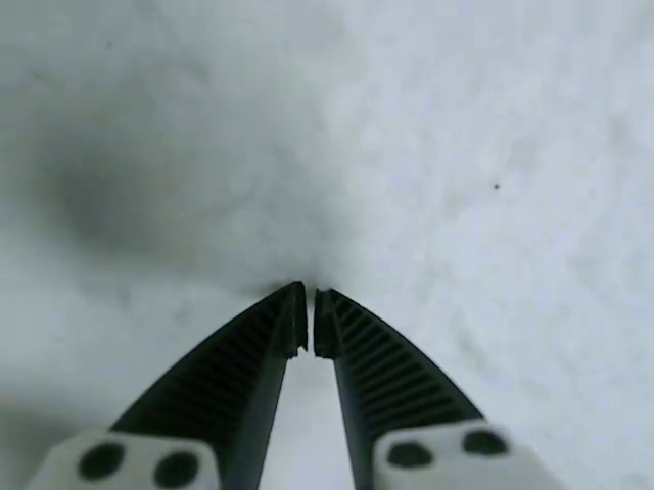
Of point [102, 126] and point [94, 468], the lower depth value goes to point [94, 468].
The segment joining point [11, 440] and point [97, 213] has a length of 101 millimeters.
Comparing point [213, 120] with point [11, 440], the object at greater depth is point [11, 440].
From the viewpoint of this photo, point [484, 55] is 93 millimeters away.
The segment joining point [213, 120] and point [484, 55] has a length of 58 millimeters.
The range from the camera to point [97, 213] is 113 millimeters.
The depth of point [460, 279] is 116 millimeters.
